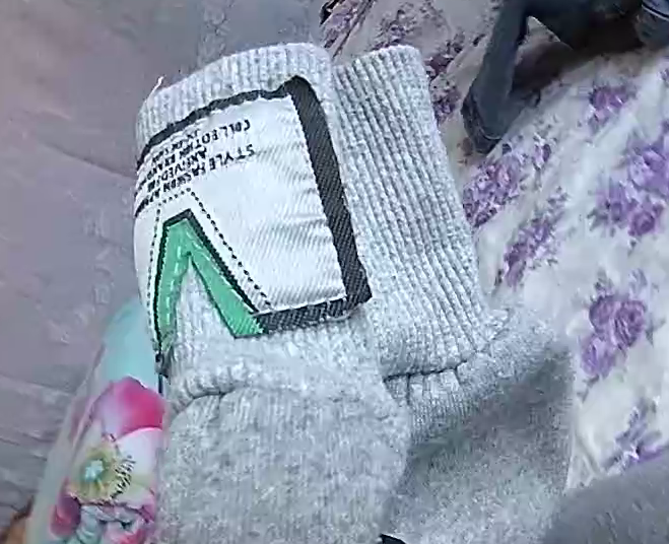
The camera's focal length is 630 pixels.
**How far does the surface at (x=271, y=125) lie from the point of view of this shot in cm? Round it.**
Roughly 10 centimeters

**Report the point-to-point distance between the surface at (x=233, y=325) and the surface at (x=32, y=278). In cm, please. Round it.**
Roughly 101 centimeters

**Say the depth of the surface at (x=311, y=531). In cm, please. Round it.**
Roughly 8 centimeters

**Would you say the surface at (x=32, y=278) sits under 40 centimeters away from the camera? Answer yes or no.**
No

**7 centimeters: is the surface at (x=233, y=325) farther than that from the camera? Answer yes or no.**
Yes

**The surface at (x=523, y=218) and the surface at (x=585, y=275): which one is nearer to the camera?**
The surface at (x=585, y=275)

